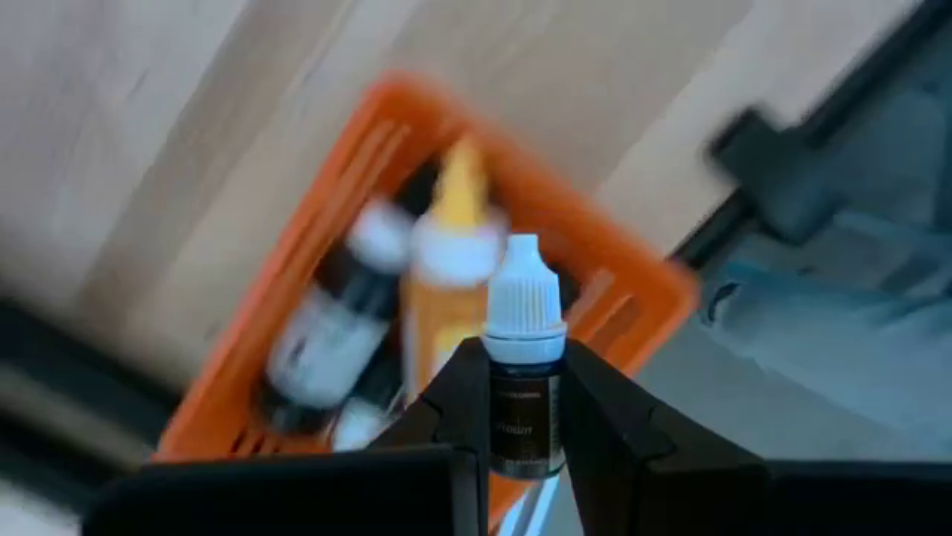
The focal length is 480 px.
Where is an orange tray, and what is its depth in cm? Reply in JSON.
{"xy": [632, 268], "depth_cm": 15.3}
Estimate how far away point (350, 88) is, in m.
0.180
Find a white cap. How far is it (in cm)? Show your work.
Position in the image: (524, 298)
Endpoints: (525, 234), (525, 364)
Size in pixels = 364 − 234 = 130 px
Physical size ≈ 2.5 cm
Distance = focal length × physical size ÷ size in pixels = 480 × 2.5 ÷ 130 = 9.2 cm
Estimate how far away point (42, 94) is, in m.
0.181
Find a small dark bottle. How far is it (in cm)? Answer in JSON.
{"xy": [519, 410], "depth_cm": 8.9}
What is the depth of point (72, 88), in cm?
18.0
